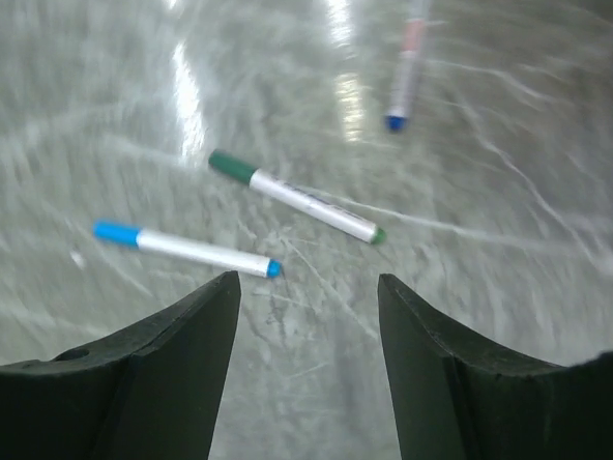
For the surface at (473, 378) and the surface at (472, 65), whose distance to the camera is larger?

the surface at (472, 65)

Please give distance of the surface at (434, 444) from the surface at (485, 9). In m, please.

0.281 m

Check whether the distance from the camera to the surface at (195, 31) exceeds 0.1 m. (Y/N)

Y

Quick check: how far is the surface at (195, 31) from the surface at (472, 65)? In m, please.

0.185 m

